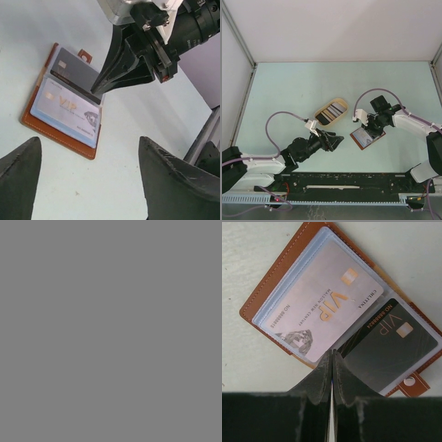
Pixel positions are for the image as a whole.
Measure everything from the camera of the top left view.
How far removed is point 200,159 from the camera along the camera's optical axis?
48.1 cm

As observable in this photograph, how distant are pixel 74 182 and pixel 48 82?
12.9 cm

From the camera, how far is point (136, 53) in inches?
8.92

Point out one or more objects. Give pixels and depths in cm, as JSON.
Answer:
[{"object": "holder", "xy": [66, 110], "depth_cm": 31.0}]

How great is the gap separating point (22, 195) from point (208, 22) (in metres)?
0.224

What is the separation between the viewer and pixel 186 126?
530 millimetres

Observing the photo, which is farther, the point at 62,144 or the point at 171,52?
the point at 62,144

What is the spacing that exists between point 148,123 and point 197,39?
215 millimetres

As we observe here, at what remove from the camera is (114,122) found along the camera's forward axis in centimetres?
38.2

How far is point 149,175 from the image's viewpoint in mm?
123

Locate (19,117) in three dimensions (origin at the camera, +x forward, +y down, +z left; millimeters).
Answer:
(272, 8, 104)

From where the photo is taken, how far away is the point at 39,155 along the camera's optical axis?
0.140 m

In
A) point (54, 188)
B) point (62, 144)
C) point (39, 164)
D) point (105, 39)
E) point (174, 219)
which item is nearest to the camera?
point (174, 219)

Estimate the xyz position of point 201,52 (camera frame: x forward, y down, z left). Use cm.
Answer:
(70.5, -16.1, -25.3)

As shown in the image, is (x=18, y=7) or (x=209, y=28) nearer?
(x=209, y=28)

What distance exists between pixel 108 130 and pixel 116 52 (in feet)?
0.451

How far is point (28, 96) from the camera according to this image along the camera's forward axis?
29.5 centimetres

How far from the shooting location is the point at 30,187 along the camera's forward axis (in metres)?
0.118
